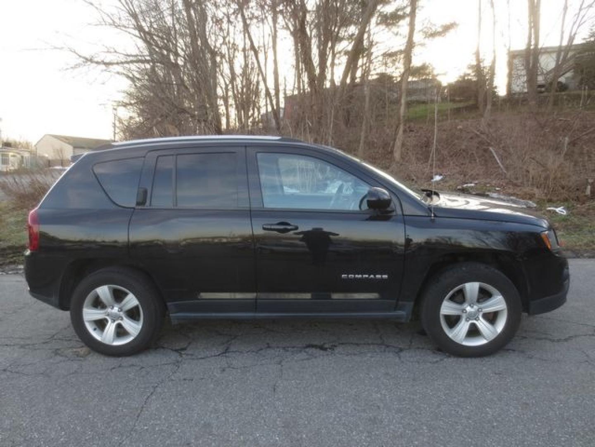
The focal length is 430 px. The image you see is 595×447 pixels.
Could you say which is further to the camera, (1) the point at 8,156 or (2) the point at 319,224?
(1) the point at 8,156

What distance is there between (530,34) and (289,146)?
62.2 feet

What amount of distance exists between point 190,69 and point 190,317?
976 centimetres

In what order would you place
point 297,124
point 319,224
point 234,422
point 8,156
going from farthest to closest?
point 8,156 → point 297,124 → point 319,224 → point 234,422

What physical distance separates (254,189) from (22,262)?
550cm

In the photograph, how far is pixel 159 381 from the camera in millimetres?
3326

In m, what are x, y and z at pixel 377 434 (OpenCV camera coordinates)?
(0.49, 1.29, 2.63)

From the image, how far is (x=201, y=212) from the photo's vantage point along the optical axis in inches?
143

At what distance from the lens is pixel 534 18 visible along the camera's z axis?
18062 mm

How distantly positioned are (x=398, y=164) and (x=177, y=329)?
1148cm

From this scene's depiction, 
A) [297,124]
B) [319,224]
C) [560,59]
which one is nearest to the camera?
[319,224]

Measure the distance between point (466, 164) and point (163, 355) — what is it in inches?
524

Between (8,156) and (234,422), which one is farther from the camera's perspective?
(8,156)

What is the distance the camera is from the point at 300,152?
3.72 metres

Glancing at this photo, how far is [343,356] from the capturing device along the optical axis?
3660 millimetres

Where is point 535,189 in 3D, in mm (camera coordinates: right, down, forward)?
(5850, -828, 10594)

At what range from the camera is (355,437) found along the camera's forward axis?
8.58 feet

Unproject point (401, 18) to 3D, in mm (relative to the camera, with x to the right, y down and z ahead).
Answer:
(3714, -7347, 15453)

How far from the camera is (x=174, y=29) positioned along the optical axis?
453 inches

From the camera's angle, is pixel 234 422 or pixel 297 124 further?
pixel 297 124

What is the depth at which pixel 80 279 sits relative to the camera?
3842 mm

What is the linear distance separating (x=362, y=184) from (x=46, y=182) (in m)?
14.0

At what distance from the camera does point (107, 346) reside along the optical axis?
12.2ft
